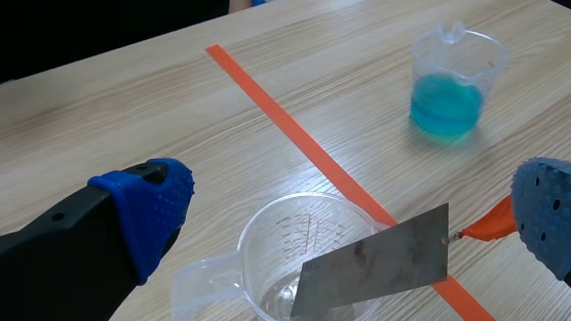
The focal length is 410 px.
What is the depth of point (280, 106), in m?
0.467
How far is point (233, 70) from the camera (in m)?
0.507
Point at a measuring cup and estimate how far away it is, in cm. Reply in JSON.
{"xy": [448, 76], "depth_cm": 38.4}
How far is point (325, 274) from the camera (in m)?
0.269
